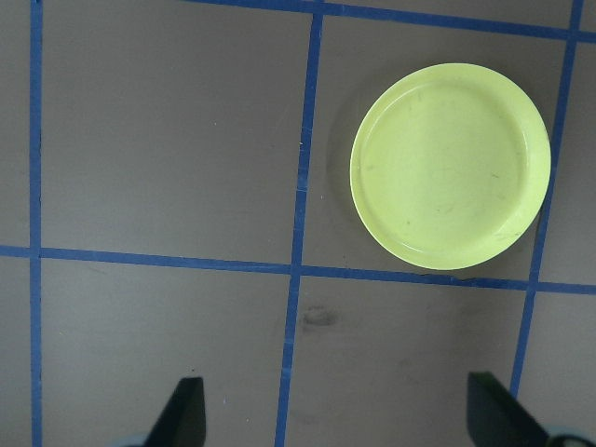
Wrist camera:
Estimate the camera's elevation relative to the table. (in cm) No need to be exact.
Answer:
40 centimeters.
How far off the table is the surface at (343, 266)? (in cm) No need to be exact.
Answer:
0 centimeters.
